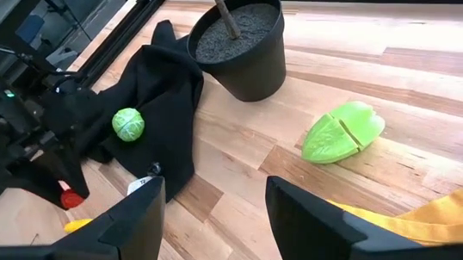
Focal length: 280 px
What's the lime-green ball's width (metres)? A rough figure will do.
Answer: 0.05 m
How far apart, point to point, are the black plant pot seen at (250, 74) and the lime-green ball seen at (129, 125) (metres)? A rough figure will do.
Answer: 0.21 m
please estimate depth for the lime-green toy wedge
Answer in metres. A rough figure will do.
Answer: 0.26 m
Check whether the width of the lime-green toy wedge is under 0.07 m.
Answer: Yes
